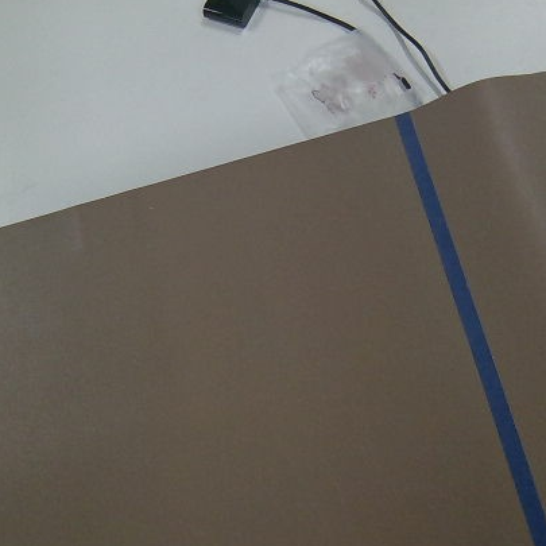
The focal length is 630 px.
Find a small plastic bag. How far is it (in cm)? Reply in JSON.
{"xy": [347, 85], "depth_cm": 54.9}
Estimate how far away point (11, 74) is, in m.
0.618
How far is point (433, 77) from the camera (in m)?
0.542
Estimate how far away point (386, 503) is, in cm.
34.7
